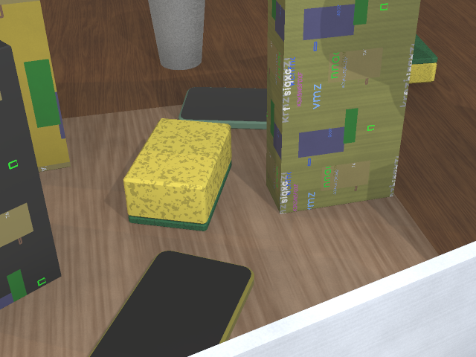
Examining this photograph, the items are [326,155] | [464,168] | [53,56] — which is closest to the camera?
[326,155]

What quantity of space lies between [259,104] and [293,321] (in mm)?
405

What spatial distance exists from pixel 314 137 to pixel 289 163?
0.027 metres

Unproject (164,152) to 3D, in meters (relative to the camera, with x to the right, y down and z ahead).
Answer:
(-0.056, -0.020, 0.509)

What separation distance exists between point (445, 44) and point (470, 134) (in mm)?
210

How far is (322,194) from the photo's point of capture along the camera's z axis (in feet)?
1.663

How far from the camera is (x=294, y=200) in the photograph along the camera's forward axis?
504 mm

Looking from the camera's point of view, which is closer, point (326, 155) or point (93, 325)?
point (93, 325)

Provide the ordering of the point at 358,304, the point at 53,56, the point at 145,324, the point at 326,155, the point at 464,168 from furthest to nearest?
the point at 53,56, the point at 464,168, the point at 326,155, the point at 145,324, the point at 358,304

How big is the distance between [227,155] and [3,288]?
0.672 feet

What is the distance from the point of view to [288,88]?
45.0 centimetres

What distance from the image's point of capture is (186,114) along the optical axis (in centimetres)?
62.6

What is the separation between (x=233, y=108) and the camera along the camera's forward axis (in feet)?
2.080

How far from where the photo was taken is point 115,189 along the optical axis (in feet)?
1.771

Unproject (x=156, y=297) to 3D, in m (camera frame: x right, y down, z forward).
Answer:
(-0.052, 0.075, 0.425)

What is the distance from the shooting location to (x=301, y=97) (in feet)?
1.495

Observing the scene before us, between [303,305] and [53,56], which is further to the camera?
[53,56]

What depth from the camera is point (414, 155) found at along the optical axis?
57.7cm

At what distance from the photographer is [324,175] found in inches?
19.58

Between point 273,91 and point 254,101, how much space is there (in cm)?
17.0

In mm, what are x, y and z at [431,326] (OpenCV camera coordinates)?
(85, 66, 296)

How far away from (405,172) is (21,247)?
0.311 meters
